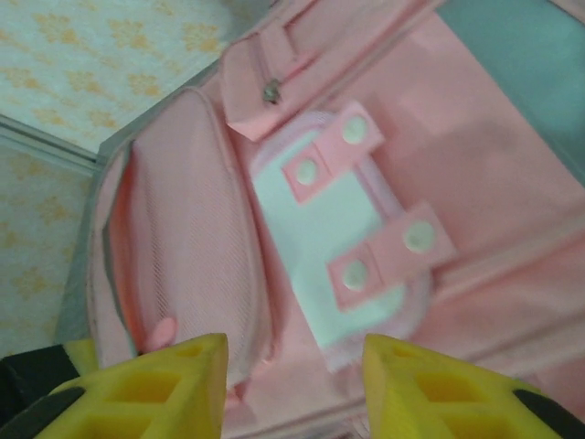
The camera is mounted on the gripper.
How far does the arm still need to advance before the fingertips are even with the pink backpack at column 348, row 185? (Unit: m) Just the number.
0.088
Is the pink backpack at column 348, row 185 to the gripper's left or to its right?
right
